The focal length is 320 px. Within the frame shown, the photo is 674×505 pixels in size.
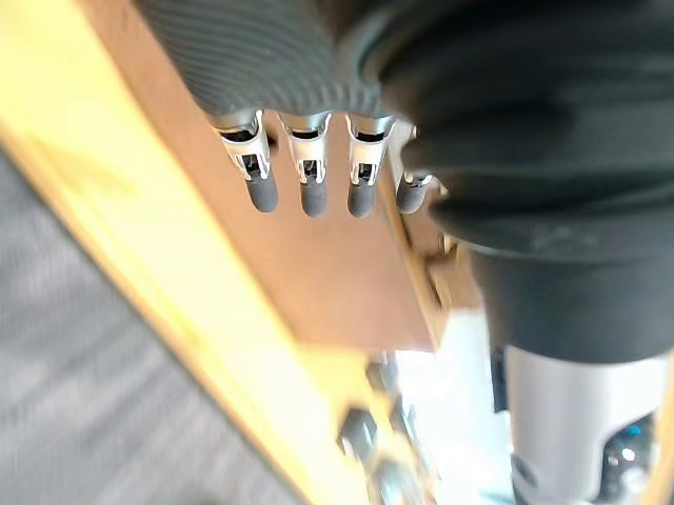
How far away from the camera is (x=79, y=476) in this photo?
0.511 meters

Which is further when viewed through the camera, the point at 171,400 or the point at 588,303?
the point at 171,400

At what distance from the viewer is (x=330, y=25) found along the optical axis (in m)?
0.055

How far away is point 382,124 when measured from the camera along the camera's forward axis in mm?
113

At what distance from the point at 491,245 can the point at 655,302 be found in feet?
0.078

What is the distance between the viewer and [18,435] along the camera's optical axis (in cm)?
44.2

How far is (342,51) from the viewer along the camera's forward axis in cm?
6.1

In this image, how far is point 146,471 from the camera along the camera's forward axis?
1.978ft

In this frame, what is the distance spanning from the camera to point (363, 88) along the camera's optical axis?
0.241ft

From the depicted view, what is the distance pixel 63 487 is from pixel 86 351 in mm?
215

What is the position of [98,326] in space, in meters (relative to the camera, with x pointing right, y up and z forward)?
(-0.412, -0.106, 0.526)

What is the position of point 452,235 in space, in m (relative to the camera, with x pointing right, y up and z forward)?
(0.022, 0.006, 0.066)

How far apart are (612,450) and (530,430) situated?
12mm

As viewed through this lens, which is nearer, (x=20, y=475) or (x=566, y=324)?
(x=566, y=324)

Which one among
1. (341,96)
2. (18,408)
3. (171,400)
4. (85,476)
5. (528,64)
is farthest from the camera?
(171,400)

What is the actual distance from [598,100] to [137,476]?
0.809m

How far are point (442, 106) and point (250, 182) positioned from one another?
126 millimetres

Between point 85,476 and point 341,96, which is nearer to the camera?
point 341,96

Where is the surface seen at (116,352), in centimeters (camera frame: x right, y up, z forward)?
(-40.1, -15.6, 55.2)

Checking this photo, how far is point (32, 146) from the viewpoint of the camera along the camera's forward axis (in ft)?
1.044

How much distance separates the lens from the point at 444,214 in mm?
65

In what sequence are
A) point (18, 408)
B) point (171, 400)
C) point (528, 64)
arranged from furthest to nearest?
point (171, 400) → point (18, 408) → point (528, 64)
